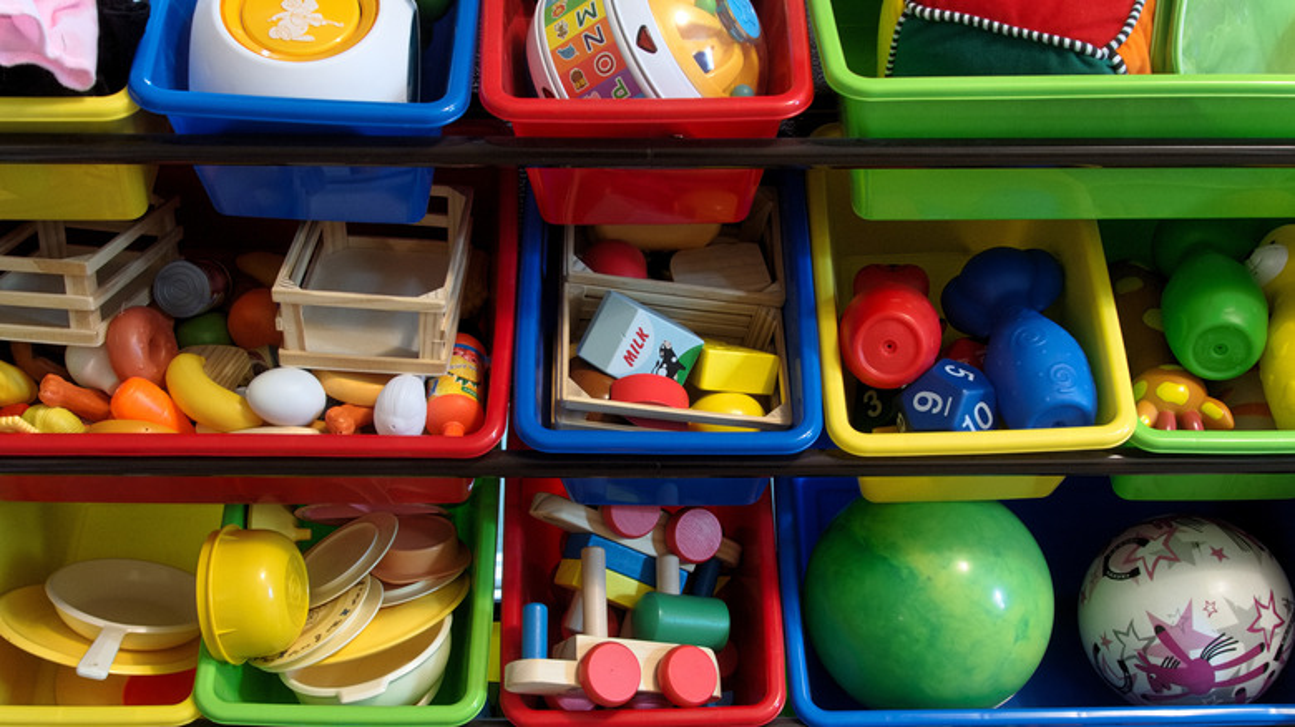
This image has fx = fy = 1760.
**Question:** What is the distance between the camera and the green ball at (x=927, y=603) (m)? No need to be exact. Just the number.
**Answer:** 1.2

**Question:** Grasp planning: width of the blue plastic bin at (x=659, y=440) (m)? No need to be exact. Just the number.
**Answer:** 0.2

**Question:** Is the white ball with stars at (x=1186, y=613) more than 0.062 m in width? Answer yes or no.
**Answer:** yes

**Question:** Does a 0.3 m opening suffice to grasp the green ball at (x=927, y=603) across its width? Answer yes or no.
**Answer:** yes

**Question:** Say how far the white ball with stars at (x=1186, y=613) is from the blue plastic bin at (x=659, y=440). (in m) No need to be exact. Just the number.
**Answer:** 0.4

